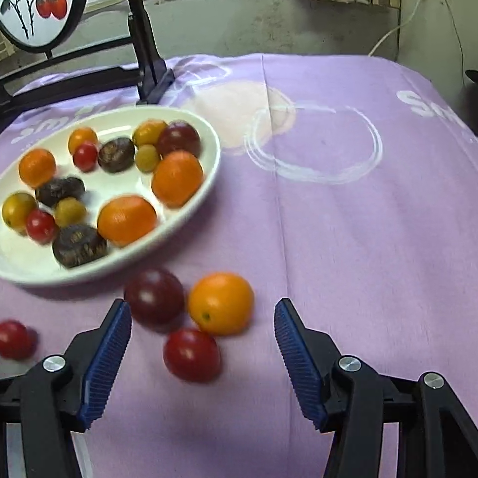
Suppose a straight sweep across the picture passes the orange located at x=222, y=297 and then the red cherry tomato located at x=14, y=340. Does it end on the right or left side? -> left
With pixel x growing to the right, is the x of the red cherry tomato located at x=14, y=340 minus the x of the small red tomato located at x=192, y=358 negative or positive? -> negative
